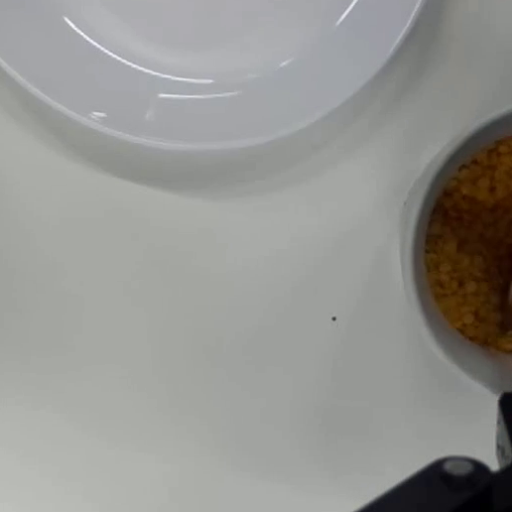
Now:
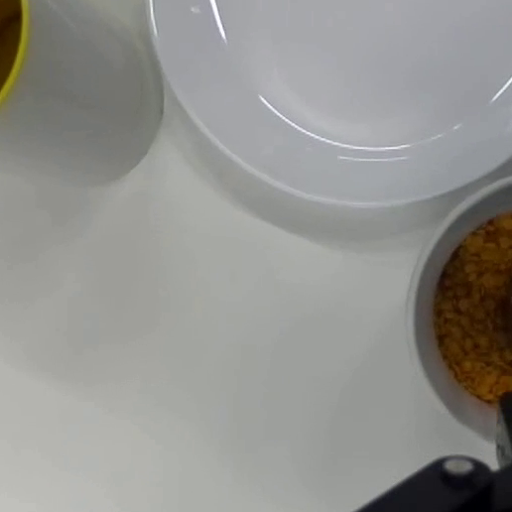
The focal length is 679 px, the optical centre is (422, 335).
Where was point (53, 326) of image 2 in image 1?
out of view
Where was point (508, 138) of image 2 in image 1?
[378, 48]
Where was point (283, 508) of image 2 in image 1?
[204, 484]
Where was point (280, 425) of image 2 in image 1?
[184, 399]
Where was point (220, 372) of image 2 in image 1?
[106, 353]
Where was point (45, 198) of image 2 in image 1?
out of view
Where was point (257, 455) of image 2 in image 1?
[165, 435]
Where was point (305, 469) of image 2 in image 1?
[220, 441]
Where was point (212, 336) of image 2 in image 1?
[89, 316]
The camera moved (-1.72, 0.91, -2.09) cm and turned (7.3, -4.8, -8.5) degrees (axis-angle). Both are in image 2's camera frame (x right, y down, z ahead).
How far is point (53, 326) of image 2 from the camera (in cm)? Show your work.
In image 1: out of view, so can't triangulate
Depth by eye ≈ 31.5 cm
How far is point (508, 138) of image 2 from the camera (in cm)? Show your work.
In image 1: (378, 48)
Lens distortion: small
With the camera's turn undone = (378, 48) rotated by (-7.3, 4.8, 8.5) degrees = (470, 146)
Parallax in x = 470 − 508 = -38 px
Pixels from centre = 470 − 422 = 48 px
Depth = (focal length × move right − pixels from centre × move ahead) / parallax = (679 × (-1.72) − 48 × (-2.09)) / (-38) = (-1167.88 − (-100.32)) / (-38) = -1067.56 / (-38) = 28.1 cm
